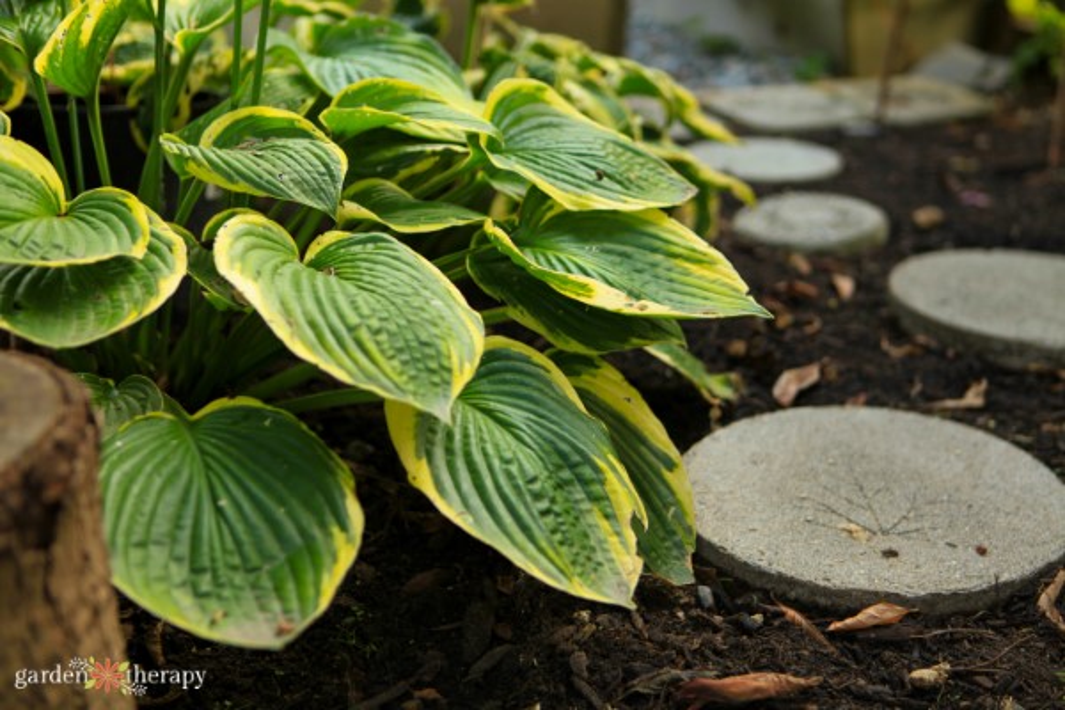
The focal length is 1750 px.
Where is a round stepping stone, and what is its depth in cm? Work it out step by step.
Position in the image: (813, 222)
Endpoints: (735, 220), (888, 228)
Apparent span = √((888 − 735)² + (228 − 220)²) = 153 px
True span ≈ 30.0 cm
Depth = focal length × true span ÷ apparent span = 1750 × 30.0 ÷ 153 = 343.1 cm
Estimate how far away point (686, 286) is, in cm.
214.5
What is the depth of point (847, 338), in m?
2.98
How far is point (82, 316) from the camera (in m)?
1.86
